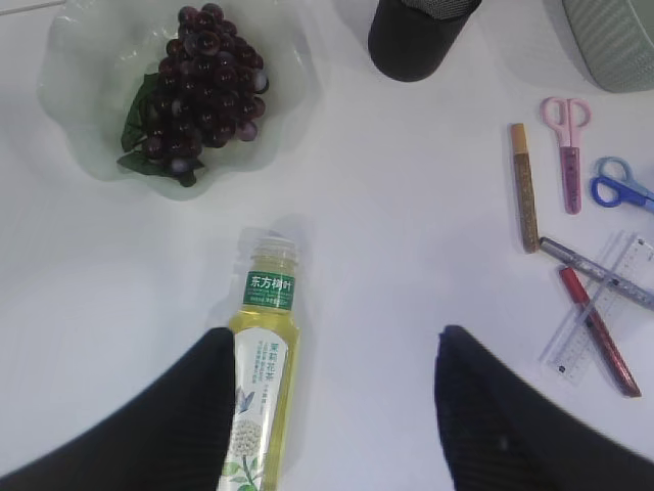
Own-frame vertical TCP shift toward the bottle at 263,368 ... down
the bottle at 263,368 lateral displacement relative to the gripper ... left 5 centimetres
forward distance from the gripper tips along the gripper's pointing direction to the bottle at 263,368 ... 22 centimetres
